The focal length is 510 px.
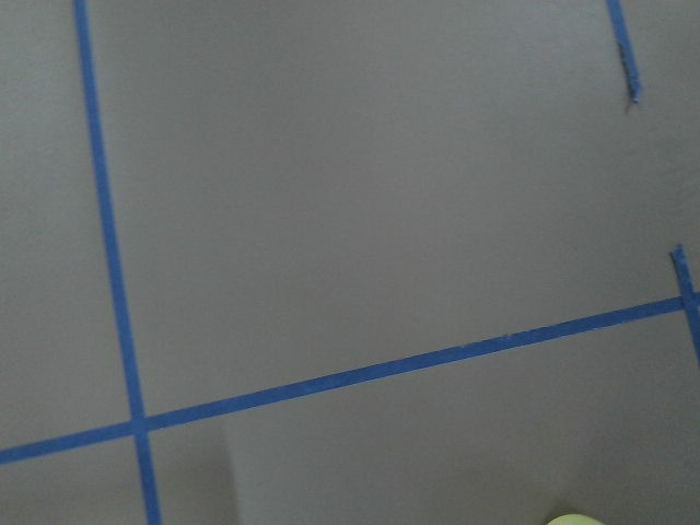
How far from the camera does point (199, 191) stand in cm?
37.1

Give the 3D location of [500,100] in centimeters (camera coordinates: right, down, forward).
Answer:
(11.1, -12.2, 37.6)

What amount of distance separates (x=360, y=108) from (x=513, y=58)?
0.395 feet

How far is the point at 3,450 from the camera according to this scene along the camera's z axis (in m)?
0.355

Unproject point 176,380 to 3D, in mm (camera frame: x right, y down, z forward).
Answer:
(-123, 81, 359)

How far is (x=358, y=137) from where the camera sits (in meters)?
0.374

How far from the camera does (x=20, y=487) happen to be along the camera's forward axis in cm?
35.3

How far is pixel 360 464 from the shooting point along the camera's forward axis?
353mm

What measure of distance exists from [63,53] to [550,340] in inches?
16.39

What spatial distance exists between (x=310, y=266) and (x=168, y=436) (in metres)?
0.155

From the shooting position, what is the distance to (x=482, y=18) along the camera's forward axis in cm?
38.1

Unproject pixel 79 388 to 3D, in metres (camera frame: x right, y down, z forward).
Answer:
(-0.192, 0.087, 0.359)

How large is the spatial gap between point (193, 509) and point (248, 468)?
0.047 meters

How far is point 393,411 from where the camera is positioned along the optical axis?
1.169 ft

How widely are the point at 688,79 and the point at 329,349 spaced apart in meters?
0.332

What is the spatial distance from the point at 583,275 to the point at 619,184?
0.072 metres

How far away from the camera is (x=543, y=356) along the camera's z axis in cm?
35.9

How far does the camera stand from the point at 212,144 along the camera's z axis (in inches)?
14.72
